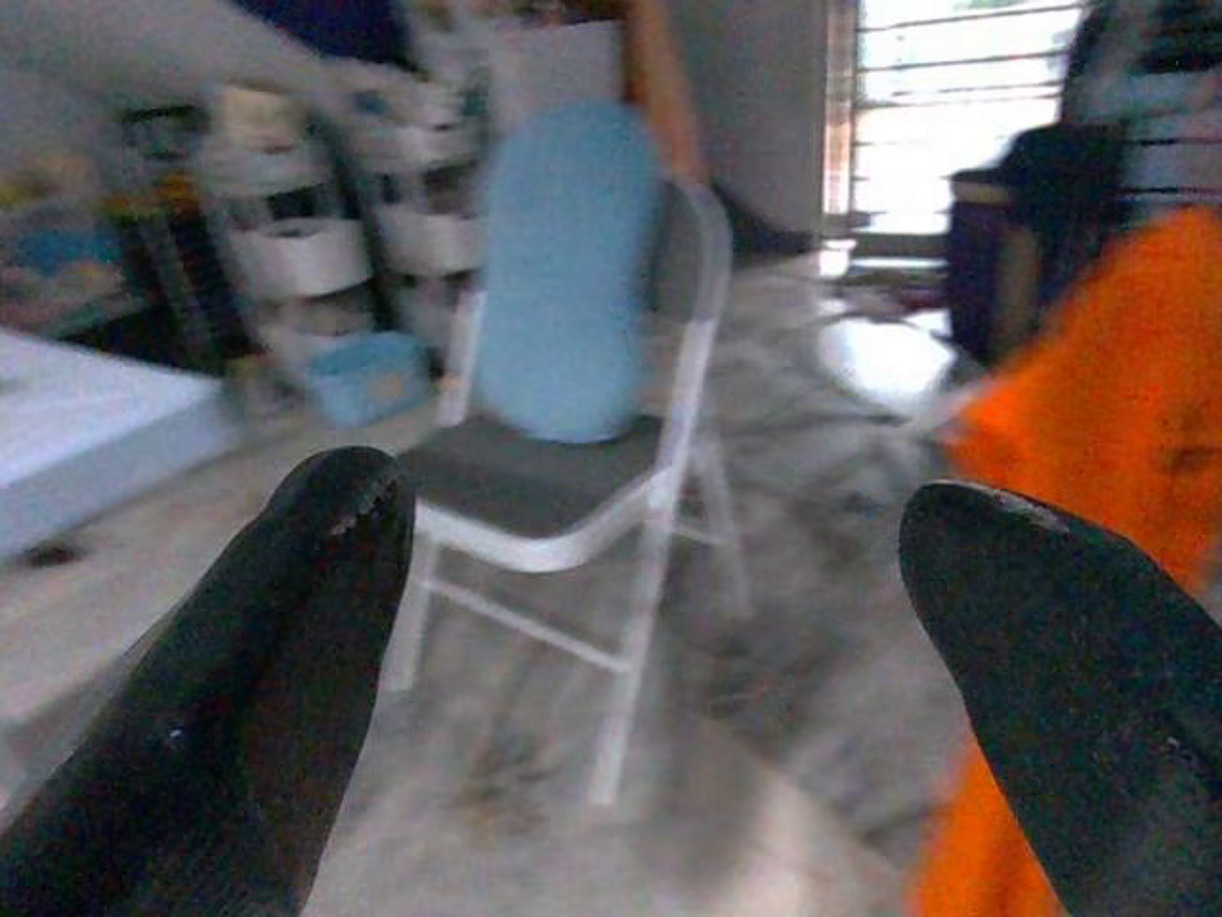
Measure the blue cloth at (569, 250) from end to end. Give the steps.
Real size ≈ 40.2 cm
Edge pixels: (550, 438), (584, 104)
Size in pixels = √((584 − 550)² + (438 − 104)²) = 336 px
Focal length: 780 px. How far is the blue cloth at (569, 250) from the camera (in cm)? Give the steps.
Depth = focal length × real size ÷ size in pixels = 780 × 40.2 ÷ 336 = 93.3 cm
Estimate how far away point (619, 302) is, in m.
0.921
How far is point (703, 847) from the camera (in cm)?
92.0
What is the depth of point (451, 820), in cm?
98.8
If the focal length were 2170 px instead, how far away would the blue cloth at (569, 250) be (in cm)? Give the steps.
Depth = focal length × real size ÷ size in pixels = 2170 × 40.2 ÷ 336 = 259.6 cm
